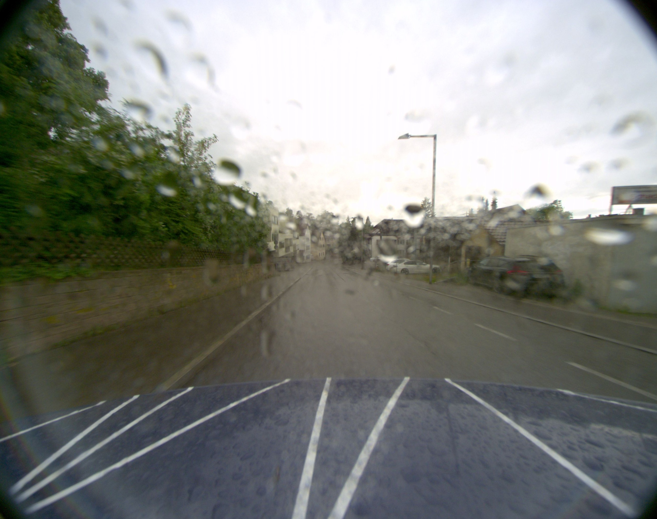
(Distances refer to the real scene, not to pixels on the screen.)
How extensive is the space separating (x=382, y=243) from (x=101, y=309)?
183 feet

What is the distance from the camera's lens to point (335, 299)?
373 inches

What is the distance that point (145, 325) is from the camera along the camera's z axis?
17.9 ft

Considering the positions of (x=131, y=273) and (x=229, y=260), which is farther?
(x=229, y=260)

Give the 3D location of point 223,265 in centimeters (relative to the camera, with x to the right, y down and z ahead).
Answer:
(-475, 16, 1033)

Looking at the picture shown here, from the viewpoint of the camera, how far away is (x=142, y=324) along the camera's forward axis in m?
5.39

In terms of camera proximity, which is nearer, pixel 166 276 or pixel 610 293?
pixel 166 276

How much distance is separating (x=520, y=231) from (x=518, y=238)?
0.39 meters

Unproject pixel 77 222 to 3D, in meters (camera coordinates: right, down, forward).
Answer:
(-5.41, -0.84, 4.95)

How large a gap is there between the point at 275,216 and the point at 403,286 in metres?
26.9

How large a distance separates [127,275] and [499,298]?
11564 millimetres

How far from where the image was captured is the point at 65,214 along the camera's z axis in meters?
4.86

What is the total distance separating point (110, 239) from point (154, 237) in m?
1.28

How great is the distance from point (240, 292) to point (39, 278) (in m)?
7.59

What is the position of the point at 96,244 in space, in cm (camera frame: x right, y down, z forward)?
(-549, -41, 542)

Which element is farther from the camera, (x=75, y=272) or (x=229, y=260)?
(x=229, y=260)

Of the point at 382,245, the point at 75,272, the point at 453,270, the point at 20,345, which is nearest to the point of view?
the point at 20,345

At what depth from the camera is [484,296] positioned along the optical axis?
9168 mm

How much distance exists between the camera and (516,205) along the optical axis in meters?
29.4

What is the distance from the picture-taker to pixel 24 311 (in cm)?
334

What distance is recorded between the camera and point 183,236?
8.39 m

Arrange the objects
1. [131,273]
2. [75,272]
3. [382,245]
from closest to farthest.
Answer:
1. [75,272]
2. [131,273]
3. [382,245]

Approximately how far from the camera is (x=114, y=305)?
473 centimetres
